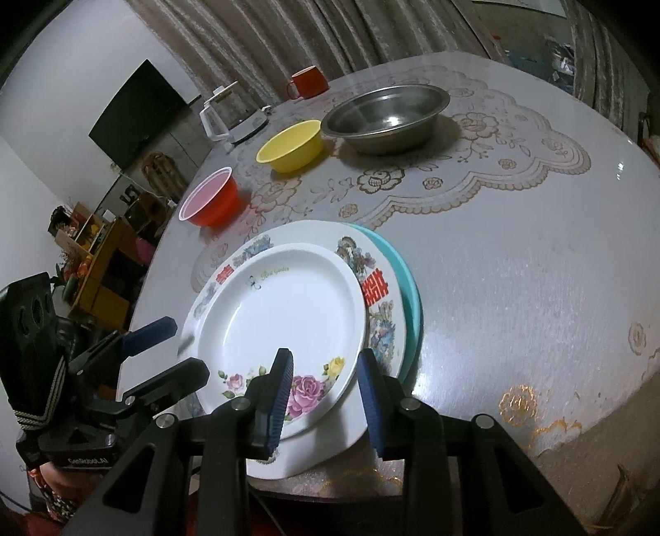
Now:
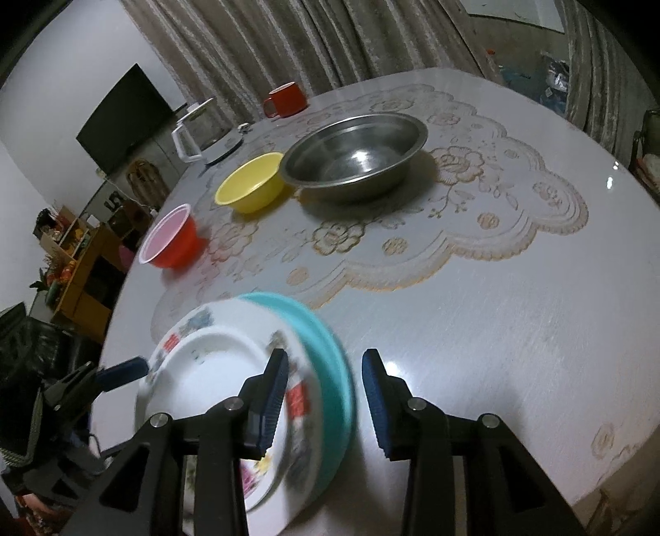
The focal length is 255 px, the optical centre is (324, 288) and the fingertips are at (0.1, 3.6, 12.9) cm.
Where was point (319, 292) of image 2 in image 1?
[371, 219]
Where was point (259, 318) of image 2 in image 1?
[325, 232]
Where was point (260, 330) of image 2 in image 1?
[328, 241]
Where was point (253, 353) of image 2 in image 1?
[325, 258]
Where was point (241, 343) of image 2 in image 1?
[308, 254]
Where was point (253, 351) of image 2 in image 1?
[324, 256]
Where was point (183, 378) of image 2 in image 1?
[238, 305]
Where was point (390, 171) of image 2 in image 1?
[422, 125]
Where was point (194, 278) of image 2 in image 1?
[238, 230]
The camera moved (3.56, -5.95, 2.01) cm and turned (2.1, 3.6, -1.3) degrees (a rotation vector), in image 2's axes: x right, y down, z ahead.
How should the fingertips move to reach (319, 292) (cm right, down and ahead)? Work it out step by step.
Same point in image 1: (371, 219)
Lens distortion: small
With the camera's turn undone = (371, 219) rotated by (-2.1, -3.6, 1.3) degrees = (356, 230)
Parallax in y = 230 − 292 = -62 px
Pixels from centre = 230 − 288 = -58 px
Depth = (focal length × move down − pixels from centre × move ahead) ÷ parallax = (255 × (-5.95) − (-58) × 2.01) ÷ (-62) = (-1517.25 − (-116.58)) ÷ (-62) = -1400.67 ÷ (-62) = 22.6 cm
Right of the camera = (x − centre x) × depth ÷ focal length = (319 − 324) × 22.6 ÷ 255 = -0.4 cm
Down from the camera = (y − centre y) × depth ÷ focal length = (292 − 288) × 22.6 ÷ 255 = 0.4 cm
From the fingertips = (right, down, depth) − fingertips = (-0.4, 0.4, 22.6) − (0.1, 3.6, 12.9) = (-0.5, -3.2, 9.7) cm
Between the fingers? no
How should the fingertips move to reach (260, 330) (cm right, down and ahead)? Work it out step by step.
Same point in image 1: (328, 241)
Lens distortion: small
With the camera's turn undone = (328, 241) rotated by (-2.1, -3.6, 1.3) degrees = (313, 250)
Parallax in y = 250 − 330 = -80 px
Pixels from centre = 250 − 288 = -38 px
Depth = (focal length × move down − pixels from centre × move ahead) ÷ parallax = (255 × (-5.95) − (-38) × 2.01) ÷ (-80) = (-1517.25 − (-76.38)) ÷ (-80) = -1440.87 ÷ (-80) = 18.0 cm
Right of the camera ≈ -4.6 cm
Down from the camera ≈ 3.1 cm
From the fingertips = (right, down, depth) − fingertips = (-4.6, 3.1, 18.0) − (0.1, 3.6, 12.9) = (-4.7, -0.5, 5.1) cm
Between the fingers? no
